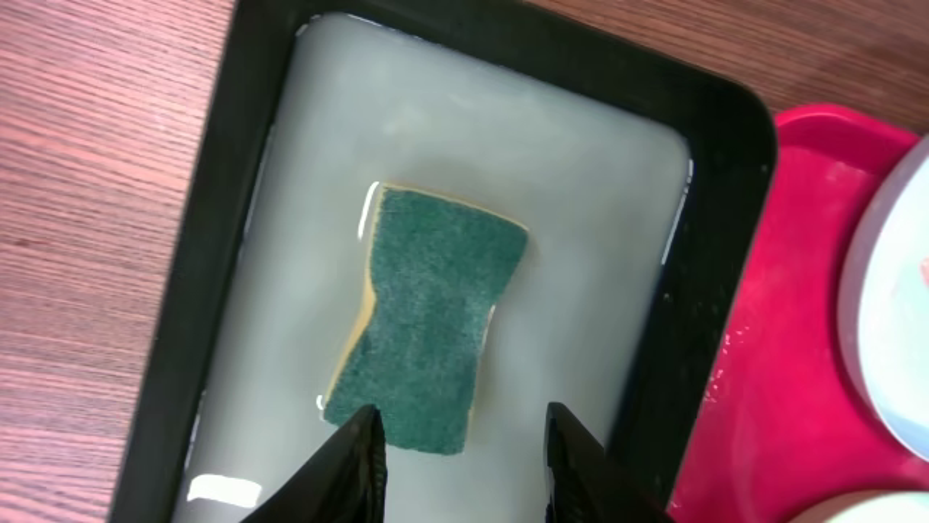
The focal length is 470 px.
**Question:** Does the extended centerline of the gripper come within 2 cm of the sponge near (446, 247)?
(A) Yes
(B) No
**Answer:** (A)

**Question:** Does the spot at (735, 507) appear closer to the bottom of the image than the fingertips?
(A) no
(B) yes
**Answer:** (B)

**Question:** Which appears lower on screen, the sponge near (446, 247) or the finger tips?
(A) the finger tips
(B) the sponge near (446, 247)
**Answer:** (A)

